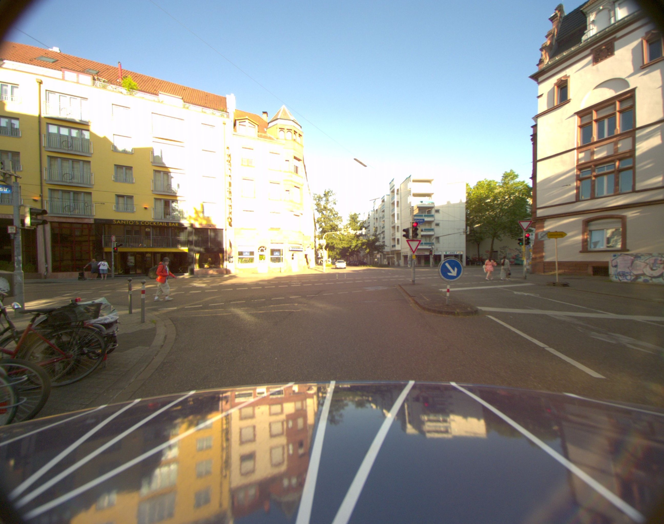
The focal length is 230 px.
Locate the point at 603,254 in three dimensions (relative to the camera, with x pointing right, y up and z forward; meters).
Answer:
(19.09, 0.72, 16.49)

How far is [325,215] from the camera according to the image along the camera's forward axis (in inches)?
2388

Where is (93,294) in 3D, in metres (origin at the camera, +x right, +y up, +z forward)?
(-11.46, -1.45, 11.13)

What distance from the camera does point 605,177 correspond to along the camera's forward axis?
54.2ft

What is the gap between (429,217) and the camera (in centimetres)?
4605

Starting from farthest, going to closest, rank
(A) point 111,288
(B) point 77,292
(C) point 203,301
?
(A) point 111,288, (B) point 77,292, (C) point 203,301

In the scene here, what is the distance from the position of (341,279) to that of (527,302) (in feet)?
40.2

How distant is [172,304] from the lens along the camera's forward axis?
8823 millimetres

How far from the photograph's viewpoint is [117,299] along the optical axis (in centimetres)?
990

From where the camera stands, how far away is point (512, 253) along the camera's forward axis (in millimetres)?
53469

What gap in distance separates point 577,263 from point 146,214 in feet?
121

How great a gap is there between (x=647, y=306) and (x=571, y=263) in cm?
1230

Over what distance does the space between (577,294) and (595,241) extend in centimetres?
1084

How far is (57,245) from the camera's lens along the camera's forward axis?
19883 mm

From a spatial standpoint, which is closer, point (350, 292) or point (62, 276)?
point (350, 292)

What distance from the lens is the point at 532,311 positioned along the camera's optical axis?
7028 mm

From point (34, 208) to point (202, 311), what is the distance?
2400 centimetres

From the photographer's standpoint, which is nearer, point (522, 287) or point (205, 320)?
point (205, 320)

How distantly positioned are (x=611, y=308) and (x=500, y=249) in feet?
188

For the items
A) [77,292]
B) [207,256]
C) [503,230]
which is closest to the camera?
[77,292]

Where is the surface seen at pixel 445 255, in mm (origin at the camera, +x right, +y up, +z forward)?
(25254, 2076, 52271)

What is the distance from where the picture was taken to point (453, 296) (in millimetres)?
9585

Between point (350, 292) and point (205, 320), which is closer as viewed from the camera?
point (205, 320)
